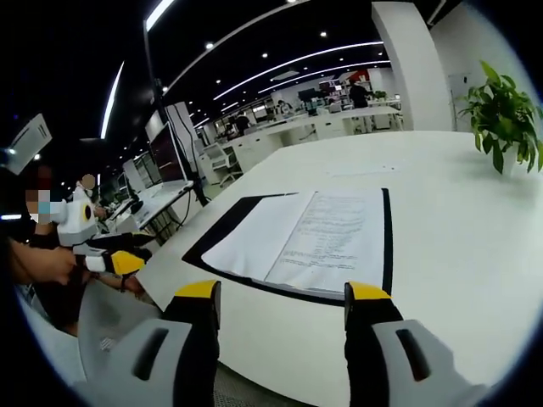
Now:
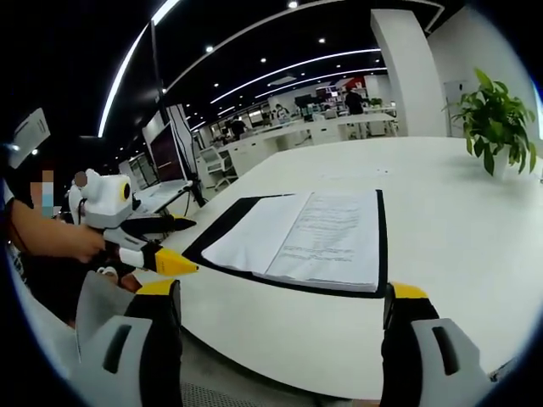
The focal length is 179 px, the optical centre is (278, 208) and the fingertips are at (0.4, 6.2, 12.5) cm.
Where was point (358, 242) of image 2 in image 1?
[362, 247]
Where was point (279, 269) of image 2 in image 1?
[279, 276]
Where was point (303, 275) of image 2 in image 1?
[303, 283]
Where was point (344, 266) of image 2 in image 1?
[347, 274]
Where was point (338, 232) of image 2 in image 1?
[341, 236]
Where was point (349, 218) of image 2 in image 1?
[353, 220]
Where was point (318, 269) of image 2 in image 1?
[320, 277]
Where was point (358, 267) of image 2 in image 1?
[361, 274]
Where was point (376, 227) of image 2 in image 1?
[381, 230]
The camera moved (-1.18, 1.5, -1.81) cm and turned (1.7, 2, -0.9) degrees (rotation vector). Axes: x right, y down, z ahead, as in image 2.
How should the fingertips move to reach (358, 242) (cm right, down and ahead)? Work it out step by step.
Same point in image 1: (362, 247)
Lens distortion: too large to triangulate
Depth ~ 28.4 cm
Right of the camera ~ 13.7 cm
Down from the camera ~ 5.9 cm
From the fingertips = (right, down, depth) - fingertips = (13.7, 5.9, 28.4) - (0.4, 6.2, 12.5) = (13.3, -0.3, 15.9) cm
Between the fingers? no
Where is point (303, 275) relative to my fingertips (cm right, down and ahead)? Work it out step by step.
Same point in image 1: (303, 283)
Lens distortion: too large to triangulate
Depth ~ 26.3 cm
Right of the camera ~ 3.8 cm
Down from the camera ~ 10.4 cm
From the fingertips = (right, down, depth) - fingertips = (3.8, 10.4, 26.3) - (0.4, 6.2, 12.5) = (3.4, 4.2, 13.8) cm
Between the fingers? no
